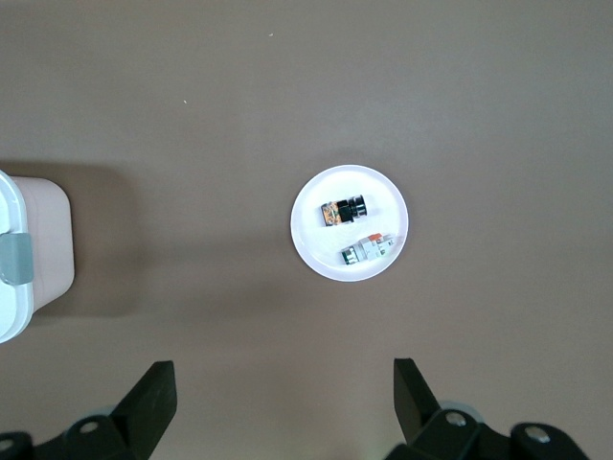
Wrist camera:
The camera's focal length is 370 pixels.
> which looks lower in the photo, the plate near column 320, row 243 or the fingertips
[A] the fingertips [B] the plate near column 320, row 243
A
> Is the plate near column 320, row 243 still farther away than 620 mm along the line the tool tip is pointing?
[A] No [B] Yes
A
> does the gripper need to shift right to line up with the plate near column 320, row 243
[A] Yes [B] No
A
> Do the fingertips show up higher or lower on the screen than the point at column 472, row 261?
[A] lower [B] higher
A
